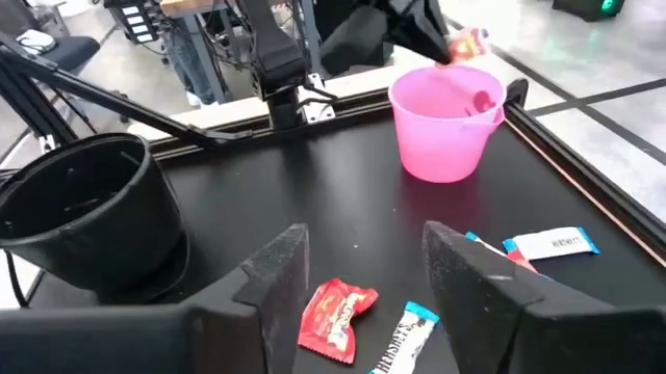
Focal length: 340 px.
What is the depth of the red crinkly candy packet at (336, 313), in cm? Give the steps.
Actual size ≈ 7.6 cm
Edge pixels: (322, 353), (348, 284)
Size in the image = √((348 − 322)² + (353 − 284)²) = 74 px
Distance = focal length × actual size ÷ size in the image = 340 × 7.6 ÷ 74 = 34.9 cm
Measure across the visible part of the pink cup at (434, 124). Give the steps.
Actual size ≈ 13.0 cm
Edge pixels: (397, 127), (503, 120)
Size in the image = √((503 − 397)² + (127 − 120)²) = 106 px
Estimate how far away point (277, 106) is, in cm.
58.2
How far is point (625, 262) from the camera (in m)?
0.356
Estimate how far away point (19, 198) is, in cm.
40.0
